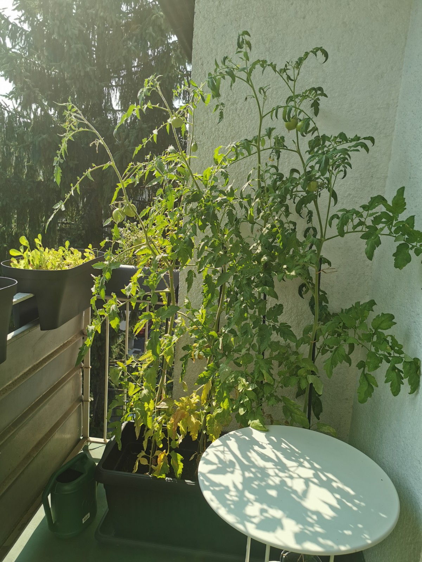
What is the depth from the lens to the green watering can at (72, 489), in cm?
171.0
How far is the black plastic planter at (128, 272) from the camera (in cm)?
204.1
